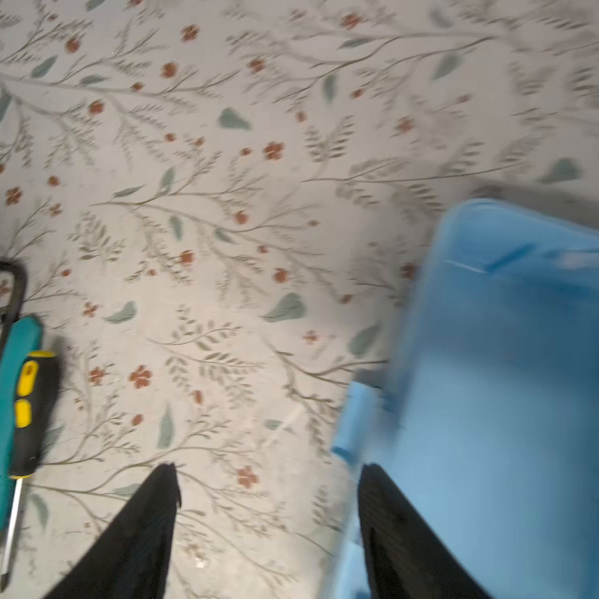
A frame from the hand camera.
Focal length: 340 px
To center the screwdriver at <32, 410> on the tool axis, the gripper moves 16.8 cm left and 9.2 cm down.
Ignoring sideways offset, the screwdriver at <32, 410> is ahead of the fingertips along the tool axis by 12.0 cm.
